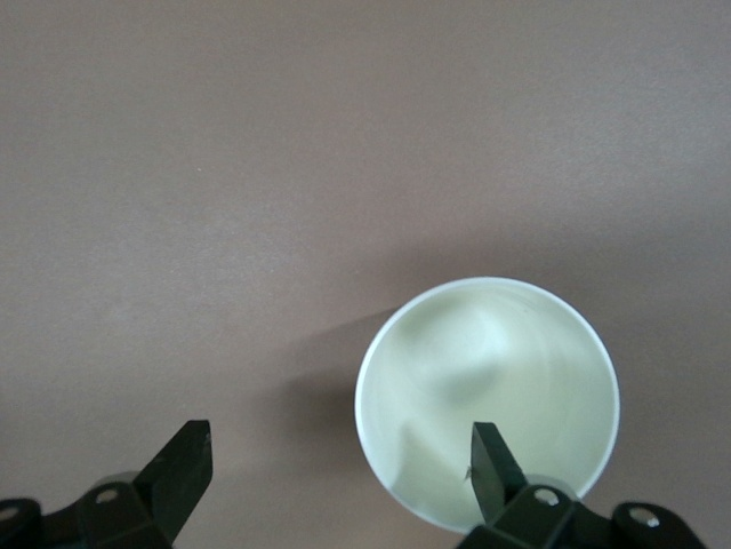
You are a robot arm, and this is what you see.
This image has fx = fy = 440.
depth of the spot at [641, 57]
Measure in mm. Depth: 207 mm.
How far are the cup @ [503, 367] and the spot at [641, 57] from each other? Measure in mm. Around 160 mm.
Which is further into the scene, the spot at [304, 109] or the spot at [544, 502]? I think the spot at [304, 109].
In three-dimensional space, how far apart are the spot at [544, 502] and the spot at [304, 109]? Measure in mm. It comes to 186 mm.
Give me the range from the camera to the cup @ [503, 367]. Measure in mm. Around 199 mm.
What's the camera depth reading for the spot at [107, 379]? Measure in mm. About 215 mm.
